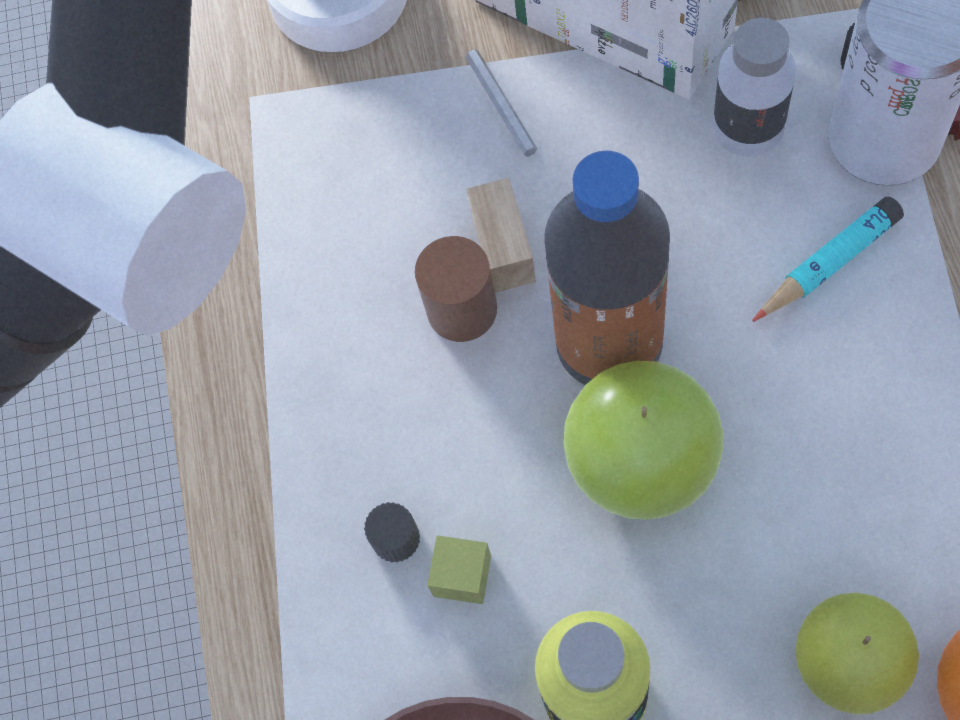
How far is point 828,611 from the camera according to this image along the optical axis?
718 millimetres

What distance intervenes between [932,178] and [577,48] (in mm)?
230

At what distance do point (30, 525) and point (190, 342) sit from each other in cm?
78.8

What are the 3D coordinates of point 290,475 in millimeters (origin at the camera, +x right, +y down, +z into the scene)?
(-107, 65, 820)

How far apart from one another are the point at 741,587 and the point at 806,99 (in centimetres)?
30.5

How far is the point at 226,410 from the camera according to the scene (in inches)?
33.09

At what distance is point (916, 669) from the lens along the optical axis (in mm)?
714

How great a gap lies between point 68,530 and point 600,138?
0.90 metres

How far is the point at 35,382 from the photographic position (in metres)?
1.62

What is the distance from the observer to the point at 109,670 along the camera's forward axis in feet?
4.89

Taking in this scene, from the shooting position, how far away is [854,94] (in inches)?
31.13

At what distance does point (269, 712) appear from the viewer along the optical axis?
0.77m

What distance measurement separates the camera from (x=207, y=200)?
533mm

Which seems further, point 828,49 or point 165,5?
point 828,49

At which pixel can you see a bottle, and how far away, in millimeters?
(607, 268), 688 millimeters

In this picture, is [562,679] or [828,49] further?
[828,49]

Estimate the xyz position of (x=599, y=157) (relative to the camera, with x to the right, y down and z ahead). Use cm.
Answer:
(5.5, -9.2, 66.1)
